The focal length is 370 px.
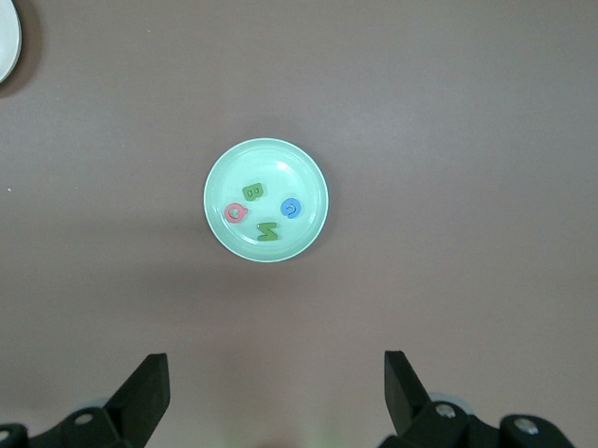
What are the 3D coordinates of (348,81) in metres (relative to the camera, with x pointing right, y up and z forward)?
(0.078, 0.224, 0.576)

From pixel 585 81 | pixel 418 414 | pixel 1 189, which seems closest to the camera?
pixel 418 414

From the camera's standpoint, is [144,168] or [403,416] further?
[144,168]

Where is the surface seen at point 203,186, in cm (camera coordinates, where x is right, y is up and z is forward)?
(-15.8, 6.3, 60.6)

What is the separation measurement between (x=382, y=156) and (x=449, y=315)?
297 millimetres

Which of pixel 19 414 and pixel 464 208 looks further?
pixel 19 414

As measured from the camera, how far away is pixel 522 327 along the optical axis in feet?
2.060

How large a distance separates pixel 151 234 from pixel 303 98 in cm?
34.0

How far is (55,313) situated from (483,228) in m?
0.756

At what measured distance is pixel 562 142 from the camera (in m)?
0.581

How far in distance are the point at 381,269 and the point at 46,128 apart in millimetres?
601

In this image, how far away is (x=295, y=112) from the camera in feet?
1.920

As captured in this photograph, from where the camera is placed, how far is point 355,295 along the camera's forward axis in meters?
0.627

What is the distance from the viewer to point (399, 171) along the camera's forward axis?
1.951 feet

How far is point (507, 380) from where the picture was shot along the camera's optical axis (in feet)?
2.109

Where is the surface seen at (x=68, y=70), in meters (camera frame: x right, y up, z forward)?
(-0.369, 0.246, 0.584)

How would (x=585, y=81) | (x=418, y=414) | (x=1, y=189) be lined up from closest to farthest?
(x=418, y=414) → (x=585, y=81) → (x=1, y=189)

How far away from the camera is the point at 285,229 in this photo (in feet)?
2.002

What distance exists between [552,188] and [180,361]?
2.289 feet

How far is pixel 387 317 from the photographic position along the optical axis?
632 mm

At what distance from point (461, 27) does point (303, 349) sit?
0.584m

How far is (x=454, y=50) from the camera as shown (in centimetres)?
56.5

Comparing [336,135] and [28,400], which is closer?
[336,135]
